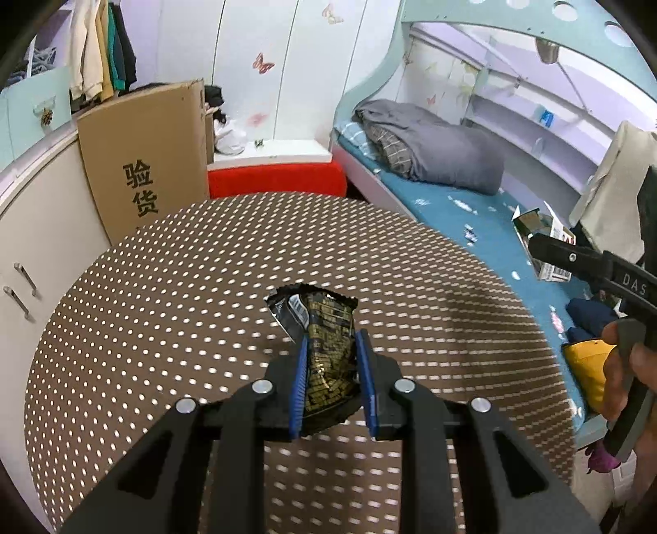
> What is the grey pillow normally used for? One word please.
Sleeping
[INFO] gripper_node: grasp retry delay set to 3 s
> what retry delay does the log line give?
The grasp retry delay is set to 3 s.
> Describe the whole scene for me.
A gripper is holding a small black and gold packet over a round table with a brown, white-dotted cover. Behind it is a bedroom with a bed in blue bedding, a cardboard box and some hanging clothes. A hand is holding a black device at the right edge.
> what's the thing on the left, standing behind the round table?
It's a brown cardboard box with dark Chinese characters printed on it.
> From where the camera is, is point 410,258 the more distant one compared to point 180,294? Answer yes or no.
Yes
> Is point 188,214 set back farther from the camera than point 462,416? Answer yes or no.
Yes
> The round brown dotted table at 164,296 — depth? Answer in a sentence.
I'd say 7.4 in.
